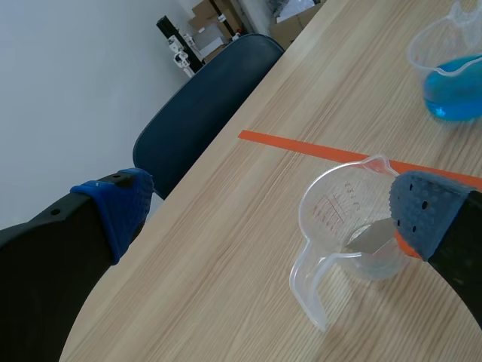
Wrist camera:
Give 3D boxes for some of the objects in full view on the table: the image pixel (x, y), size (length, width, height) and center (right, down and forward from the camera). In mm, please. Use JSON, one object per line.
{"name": "clear plastic measuring cup", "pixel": [344, 200], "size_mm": [130, 79, 86], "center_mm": [103, 63, 269]}

